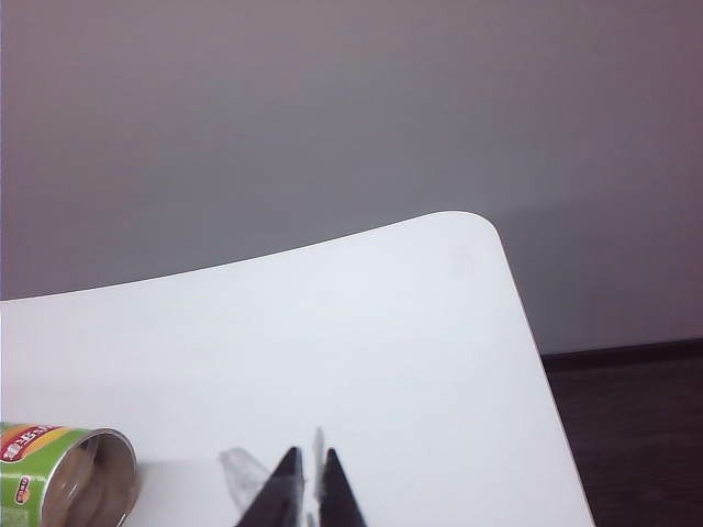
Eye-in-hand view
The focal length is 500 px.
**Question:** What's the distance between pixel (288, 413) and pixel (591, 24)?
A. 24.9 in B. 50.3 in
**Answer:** A. 24.9 in

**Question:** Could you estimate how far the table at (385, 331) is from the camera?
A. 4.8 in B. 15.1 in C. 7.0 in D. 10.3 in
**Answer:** B. 15.1 in

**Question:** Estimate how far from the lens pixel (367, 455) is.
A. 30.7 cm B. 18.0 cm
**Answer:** A. 30.7 cm

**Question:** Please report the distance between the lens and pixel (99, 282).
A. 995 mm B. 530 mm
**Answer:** A. 995 mm

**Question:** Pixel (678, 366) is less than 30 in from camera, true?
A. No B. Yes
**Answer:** A. No

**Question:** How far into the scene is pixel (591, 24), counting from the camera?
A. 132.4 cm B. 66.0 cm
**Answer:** B. 66.0 cm

